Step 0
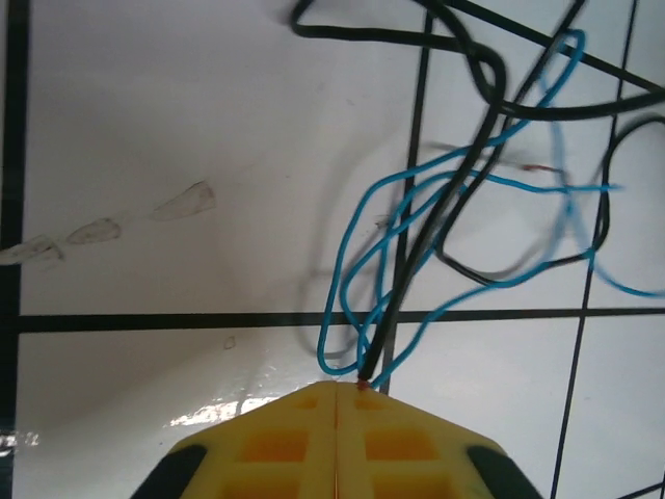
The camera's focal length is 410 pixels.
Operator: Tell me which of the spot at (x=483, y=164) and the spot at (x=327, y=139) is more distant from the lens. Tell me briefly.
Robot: The more distant is the spot at (x=483, y=164).
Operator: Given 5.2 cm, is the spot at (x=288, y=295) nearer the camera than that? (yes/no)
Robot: no
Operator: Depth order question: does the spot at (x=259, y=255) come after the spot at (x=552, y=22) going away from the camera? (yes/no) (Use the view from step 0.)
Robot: no
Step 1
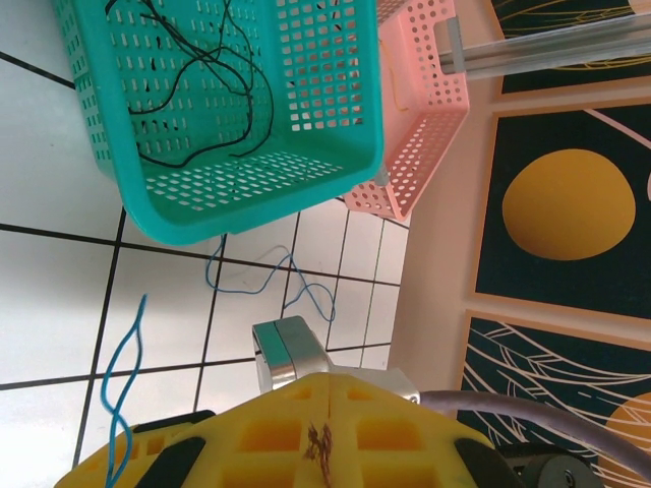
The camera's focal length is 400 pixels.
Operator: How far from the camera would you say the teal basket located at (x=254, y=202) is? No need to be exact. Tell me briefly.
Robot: About 27 cm from the camera.
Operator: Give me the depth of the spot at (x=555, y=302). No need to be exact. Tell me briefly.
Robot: That's 61 cm.
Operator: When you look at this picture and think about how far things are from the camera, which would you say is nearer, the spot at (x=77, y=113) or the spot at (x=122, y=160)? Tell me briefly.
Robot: The spot at (x=122, y=160) is the nearer one.
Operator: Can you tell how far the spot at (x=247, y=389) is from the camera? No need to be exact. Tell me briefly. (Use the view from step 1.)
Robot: About 43 cm from the camera.
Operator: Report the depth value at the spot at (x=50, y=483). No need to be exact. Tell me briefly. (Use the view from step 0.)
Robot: Roughly 9 cm from the viewpoint.
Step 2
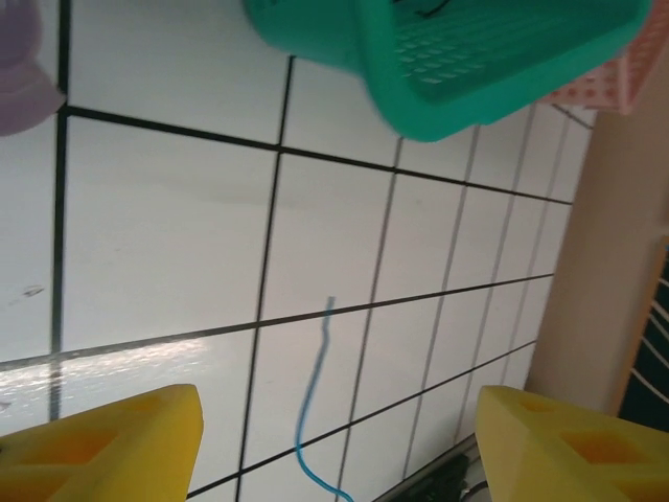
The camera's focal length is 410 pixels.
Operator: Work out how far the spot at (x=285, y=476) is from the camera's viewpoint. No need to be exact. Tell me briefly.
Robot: Somewhere near 29 cm.
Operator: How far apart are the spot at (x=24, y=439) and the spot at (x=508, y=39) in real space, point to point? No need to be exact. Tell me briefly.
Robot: Around 25 cm.
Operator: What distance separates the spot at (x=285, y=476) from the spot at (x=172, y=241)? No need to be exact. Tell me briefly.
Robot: Estimated: 19 cm.
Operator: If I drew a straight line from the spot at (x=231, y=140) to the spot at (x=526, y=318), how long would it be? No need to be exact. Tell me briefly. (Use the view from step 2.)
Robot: Best guess: 48 cm.
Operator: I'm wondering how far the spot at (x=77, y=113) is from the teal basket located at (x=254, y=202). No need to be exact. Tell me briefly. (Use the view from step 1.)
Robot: Approximately 13 cm.
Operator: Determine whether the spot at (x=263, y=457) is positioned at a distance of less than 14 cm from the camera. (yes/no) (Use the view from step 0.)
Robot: yes
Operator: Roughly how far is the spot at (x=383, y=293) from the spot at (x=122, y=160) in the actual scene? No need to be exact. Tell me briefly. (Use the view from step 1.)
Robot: Around 51 cm, point to point.
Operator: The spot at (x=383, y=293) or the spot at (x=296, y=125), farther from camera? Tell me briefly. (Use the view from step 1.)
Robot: It would be the spot at (x=383, y=293).
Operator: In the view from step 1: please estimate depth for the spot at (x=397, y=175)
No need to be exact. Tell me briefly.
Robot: Approximately 57 cm.
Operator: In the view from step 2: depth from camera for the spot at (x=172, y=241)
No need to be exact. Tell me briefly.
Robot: Depth: 19 cm.
